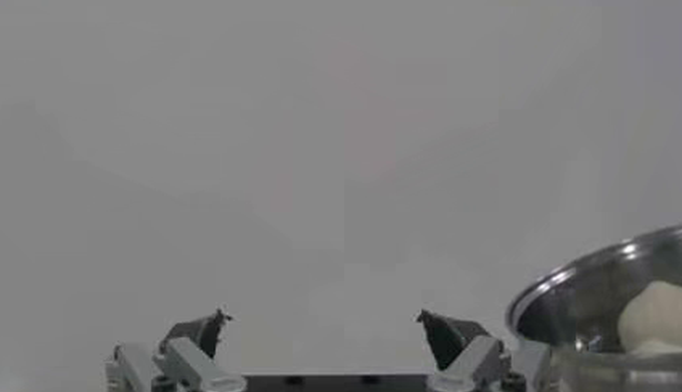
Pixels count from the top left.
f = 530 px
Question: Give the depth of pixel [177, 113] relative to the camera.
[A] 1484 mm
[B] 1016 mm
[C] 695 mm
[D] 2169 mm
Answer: C

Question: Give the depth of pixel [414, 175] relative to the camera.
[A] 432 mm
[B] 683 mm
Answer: B

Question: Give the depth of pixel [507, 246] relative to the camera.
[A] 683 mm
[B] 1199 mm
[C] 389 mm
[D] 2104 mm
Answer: A

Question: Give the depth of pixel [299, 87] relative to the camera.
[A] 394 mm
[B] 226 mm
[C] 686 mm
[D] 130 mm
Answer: C

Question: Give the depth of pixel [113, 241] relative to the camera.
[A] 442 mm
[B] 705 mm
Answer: B

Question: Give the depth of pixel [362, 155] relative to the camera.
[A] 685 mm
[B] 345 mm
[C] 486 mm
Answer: A

